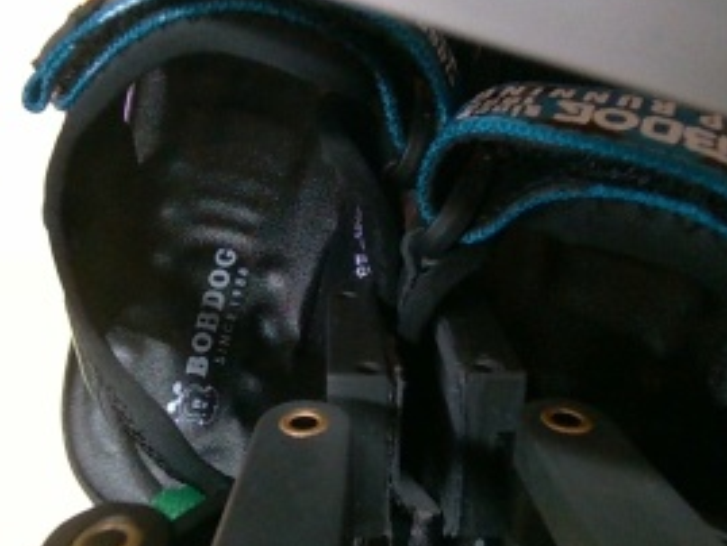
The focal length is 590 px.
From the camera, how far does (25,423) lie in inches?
7.81

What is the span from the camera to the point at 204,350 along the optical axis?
11.4 centimetres

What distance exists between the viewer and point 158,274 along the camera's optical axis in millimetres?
115

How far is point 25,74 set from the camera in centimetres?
22.7

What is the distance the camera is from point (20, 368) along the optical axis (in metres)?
0.203

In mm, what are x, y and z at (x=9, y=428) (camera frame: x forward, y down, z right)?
(199, 54, -123)

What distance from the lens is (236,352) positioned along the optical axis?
114 mm

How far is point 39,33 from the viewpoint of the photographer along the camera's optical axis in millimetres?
230

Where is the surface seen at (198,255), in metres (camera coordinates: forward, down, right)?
(0.115, -0.003, -0.032)

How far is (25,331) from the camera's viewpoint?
205 mm

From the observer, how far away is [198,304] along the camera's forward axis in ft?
0.377

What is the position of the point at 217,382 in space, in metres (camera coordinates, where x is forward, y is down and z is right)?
(0.113, 0.021, -0.028)
